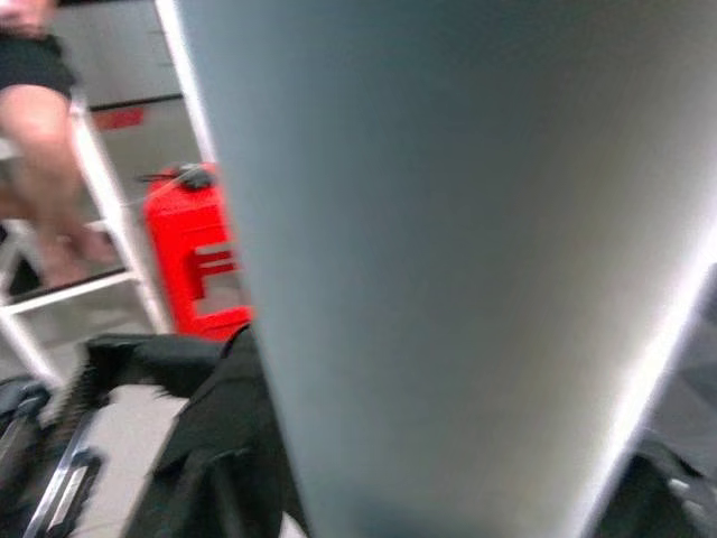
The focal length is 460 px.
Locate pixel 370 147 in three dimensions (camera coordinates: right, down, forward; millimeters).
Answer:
(1, -10, 39)

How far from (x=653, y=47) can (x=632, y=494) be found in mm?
57

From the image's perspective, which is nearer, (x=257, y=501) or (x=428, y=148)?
(x=428, y=148)

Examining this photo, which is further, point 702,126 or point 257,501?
point 257,501

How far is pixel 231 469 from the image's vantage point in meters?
0.061

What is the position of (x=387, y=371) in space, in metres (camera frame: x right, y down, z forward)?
(0.003, 0.011, 0.048)

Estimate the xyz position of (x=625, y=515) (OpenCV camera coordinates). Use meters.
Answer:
(0.037, 0.034, 0.062)

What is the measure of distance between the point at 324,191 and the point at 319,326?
0.015 metres

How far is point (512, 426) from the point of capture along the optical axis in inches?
2.00

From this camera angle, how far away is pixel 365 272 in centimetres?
4.4

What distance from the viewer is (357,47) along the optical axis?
35 millimetres

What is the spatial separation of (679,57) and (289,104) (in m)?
0.032

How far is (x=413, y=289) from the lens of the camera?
44mm

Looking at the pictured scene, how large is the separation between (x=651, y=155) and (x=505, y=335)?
2.1 centimetres

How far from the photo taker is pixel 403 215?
0.133ft

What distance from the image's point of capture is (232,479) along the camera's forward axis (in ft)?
0.200

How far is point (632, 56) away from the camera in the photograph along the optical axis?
0.115ft

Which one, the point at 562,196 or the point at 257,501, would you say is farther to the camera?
the point at 257,501

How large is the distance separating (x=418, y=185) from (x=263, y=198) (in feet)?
0.051

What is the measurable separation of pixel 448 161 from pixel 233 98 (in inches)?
0.80

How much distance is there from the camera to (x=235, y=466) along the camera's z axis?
2.41 inches
